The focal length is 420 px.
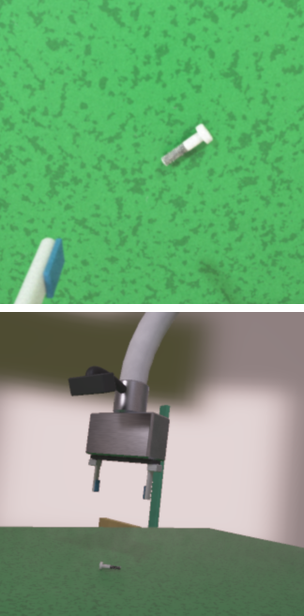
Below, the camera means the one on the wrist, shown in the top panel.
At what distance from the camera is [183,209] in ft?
0.87

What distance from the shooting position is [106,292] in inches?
11.40

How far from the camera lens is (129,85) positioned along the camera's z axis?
0.775ft

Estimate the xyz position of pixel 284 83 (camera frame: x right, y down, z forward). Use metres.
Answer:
(0.074, -0.038, 0.236)

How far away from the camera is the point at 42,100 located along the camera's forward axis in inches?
9.42

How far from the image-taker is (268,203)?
0.866 ft

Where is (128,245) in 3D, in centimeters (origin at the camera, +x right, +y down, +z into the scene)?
(-1.5, 6.1, 27.5)

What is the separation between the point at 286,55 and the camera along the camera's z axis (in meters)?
0.23

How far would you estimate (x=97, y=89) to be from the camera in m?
0.24

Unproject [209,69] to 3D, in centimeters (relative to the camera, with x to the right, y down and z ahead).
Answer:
(3.2, -4.5, 23.3)

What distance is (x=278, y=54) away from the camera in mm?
230

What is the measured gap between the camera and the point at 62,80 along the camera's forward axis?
0.23 metres
